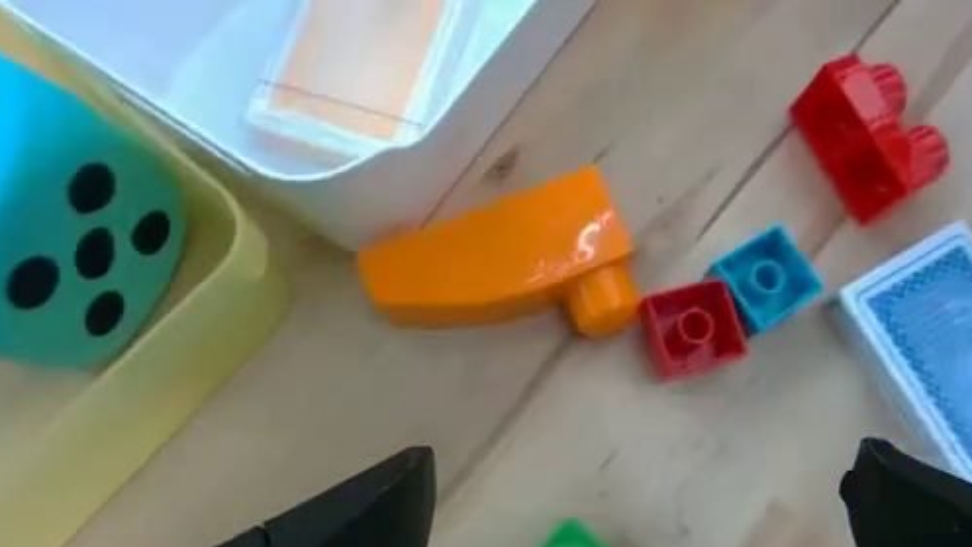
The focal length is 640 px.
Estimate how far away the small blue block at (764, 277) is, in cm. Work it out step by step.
Actual size ~ 3.2 cm
Edge pixels: (743, 245), (789, 314)
Size in the image = sqrt((789 - 743)**2 + (314 - 245)**2) = 83 px
Distance = focal length * actual size / size in the image = 640 * 3.2 / 83 = 24.7 cm
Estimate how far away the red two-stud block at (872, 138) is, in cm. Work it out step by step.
Actual size ~ 6.1 cm
Edge pixels: (825, 67), (908, 193)
Size in the image = sqrt((908 - 825)**2 + (193 - 67)**2) = 151 px
Distance = focal length * actual size / size in the image = 640 * 6.1 / 151 = 25.9 cm
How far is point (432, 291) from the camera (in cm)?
22.7
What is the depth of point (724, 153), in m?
0.278
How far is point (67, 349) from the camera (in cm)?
20.9
